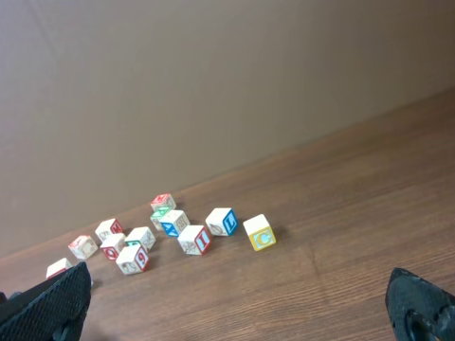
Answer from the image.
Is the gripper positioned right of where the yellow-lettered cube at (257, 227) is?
no

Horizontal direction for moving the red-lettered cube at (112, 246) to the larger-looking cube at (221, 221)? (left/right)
right

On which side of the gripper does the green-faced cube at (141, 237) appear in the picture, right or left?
left

